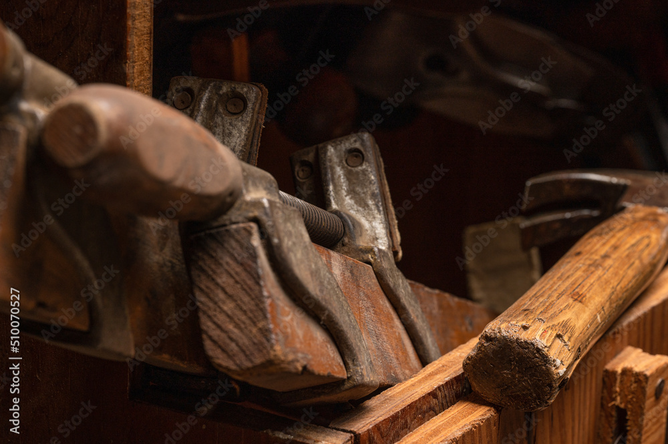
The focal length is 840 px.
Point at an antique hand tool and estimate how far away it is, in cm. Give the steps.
Position in the image: (230, 208)
Opposite edges: (61, 101), (438, 352)
Apparent span = √((438 - 61)² + (352 - 101)²) = 453 px
Actual span ≈ 17.7 cm
Depth = focal length × actual span / apparent span = 840 × 17.7 / 453 = 32.8 cm
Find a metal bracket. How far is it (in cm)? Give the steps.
Position in the image: (302, 284)
Opposite edges: (244, 165), (362, 396)
Apparent span = √((362 - 244)² + (396 - 165)²) = 259 px
Actual span ≈ 11.1 cm
Depth = focal length × actual span / apparent span = 840 × 11.1 / 259 = 36.0 cm
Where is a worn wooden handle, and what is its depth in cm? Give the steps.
Position in the image: (140, 154)
Opposite edges: (48, 116), (238, 194)
Apparent span = √((238 - 48)² + (194 - 116)²) = 205 px
Actual span ≈ 7.3 cm
Depth = focal length × actual span / apparent span = 840 × 7.3 / 205 = 29.9 cm
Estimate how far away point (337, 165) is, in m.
0.506
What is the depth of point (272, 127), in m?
0.506
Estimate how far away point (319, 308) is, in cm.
35.9
